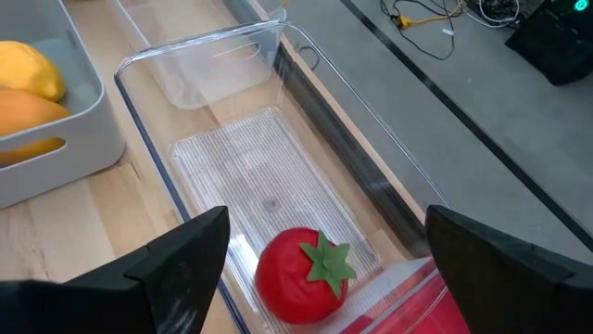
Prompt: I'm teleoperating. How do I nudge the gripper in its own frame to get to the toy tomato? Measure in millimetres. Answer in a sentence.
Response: The displacement from the fingertips to the toy tomato in the end-effector frame is 8 millimetres to the left, 80 millimetres down and 68 millimetres forward.

